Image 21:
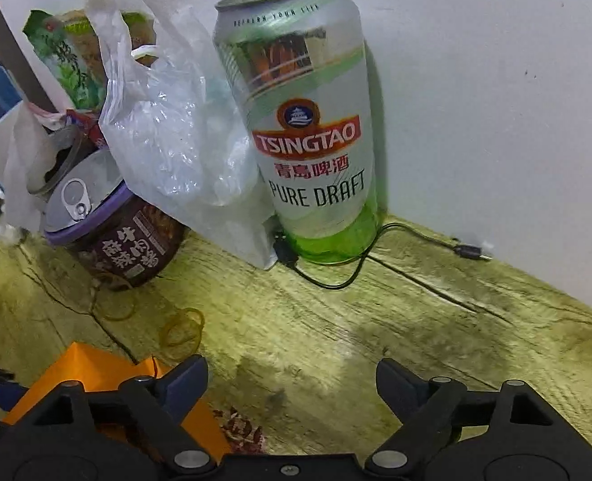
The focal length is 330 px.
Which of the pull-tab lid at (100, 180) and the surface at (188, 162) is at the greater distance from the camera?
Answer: the pull-tab lid at (100, 180)
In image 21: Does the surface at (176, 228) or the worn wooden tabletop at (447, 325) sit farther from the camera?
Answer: the surface at (176, 228)
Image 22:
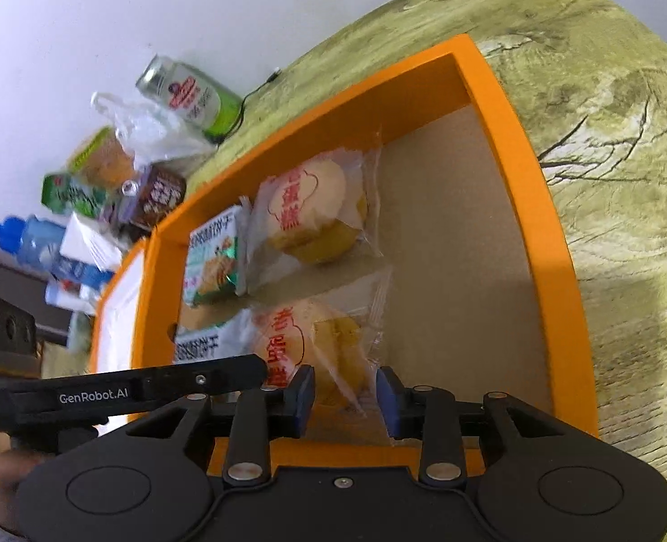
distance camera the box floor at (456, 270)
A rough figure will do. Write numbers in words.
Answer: one hundred seventy-seven millimetres
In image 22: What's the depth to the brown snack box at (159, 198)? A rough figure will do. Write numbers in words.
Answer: four hundred fifty-one millimetres
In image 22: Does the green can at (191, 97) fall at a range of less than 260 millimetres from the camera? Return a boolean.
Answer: false
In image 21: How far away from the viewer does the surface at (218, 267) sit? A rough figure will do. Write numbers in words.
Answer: two hundred twenty-three millimetres
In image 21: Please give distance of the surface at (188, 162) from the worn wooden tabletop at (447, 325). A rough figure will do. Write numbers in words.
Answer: one hundred sixty-one millimetres
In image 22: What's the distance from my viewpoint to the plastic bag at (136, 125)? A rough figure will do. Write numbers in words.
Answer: three hundred eighty-two millimetres
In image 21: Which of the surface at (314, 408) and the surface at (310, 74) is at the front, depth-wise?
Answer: the surface at (310, 74)
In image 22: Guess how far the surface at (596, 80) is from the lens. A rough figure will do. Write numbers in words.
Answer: one hundred forty-eight millimetres
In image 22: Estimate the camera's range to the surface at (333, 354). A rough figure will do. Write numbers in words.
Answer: one hundred sixty-seven millimetres
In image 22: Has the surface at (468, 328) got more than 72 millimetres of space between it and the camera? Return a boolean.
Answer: true
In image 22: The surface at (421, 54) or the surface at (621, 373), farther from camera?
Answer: the surface at (421, 54)
